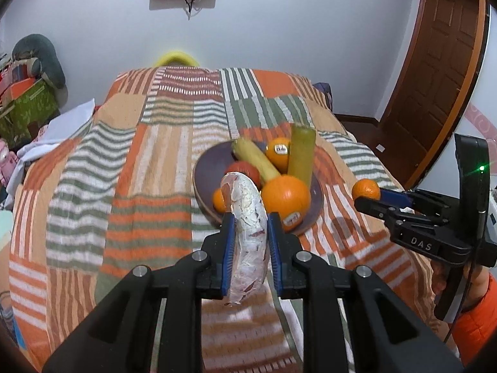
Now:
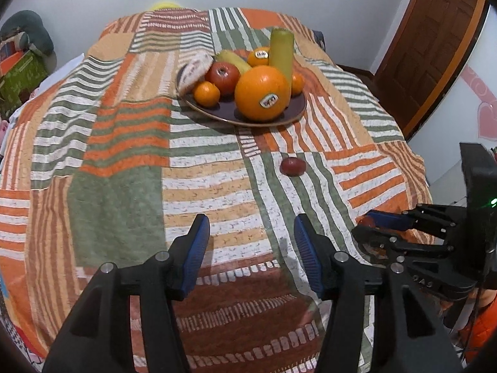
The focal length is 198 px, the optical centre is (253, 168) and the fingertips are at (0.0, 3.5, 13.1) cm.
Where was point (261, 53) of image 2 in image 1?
[280, 148]
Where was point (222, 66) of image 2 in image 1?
[243, 169]
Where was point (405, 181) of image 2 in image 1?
[412, 263]
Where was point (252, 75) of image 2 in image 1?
[275, 188]
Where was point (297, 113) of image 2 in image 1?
[315, 216]
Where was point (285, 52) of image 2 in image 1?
[307, 154]
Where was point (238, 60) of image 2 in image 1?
[256, 153]
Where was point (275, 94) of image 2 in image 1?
[298, 212]
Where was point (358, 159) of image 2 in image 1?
[370, 251]
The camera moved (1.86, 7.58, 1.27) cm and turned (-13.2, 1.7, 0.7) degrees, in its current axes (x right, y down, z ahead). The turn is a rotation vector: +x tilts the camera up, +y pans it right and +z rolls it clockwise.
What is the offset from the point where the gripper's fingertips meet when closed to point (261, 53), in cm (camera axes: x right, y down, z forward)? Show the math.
In image 1: (280, 148)
Lens distortion: too large to triangulate
Depth ≈ 25.8 cm
Right of the camera ≈ 1.2 cm
Down from the camera ≈ -17.0 cm
Offset = (right, down, depth) − fingertips = (1.2, -17.0, 25.8) − (0.0, 3.5, 13.1) = (1.2, -20.5, 12.7) cm
If I closed now, would that point be between the fingertips? no
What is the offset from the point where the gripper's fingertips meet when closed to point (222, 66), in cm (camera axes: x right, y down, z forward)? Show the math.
In image 1: (243, 169)
Lens distortion: too large to triangulate
Depth ≈ 22.8 cm
Right of the camera ≈ -3.9 cm
Down from the camera ≈ -13.1 cm
Offset = (right, down, depth) − fingertips = (-3.9, -13.1, 22.8) − (0.0, 3.5, 13.1) = (-3.9, -16.6, 9.7) cm
If I closed now, would that point be between the fingertips? no
